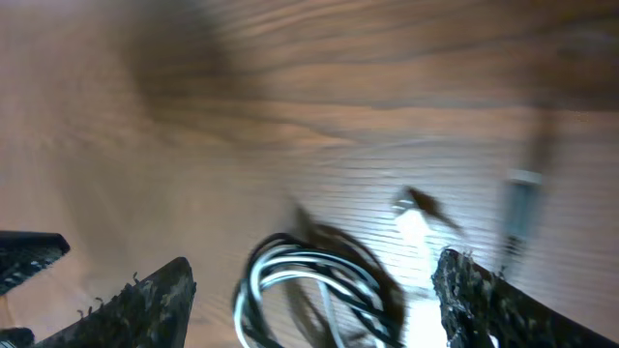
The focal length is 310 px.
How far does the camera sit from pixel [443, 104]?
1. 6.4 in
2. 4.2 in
1
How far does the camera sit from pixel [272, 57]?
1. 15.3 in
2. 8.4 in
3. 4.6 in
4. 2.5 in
2
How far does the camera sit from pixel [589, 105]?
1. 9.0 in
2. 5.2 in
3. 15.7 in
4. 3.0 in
2
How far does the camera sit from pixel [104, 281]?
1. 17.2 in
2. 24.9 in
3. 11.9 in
1
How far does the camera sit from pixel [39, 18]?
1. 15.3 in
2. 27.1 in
1
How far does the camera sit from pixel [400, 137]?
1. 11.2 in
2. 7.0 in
2
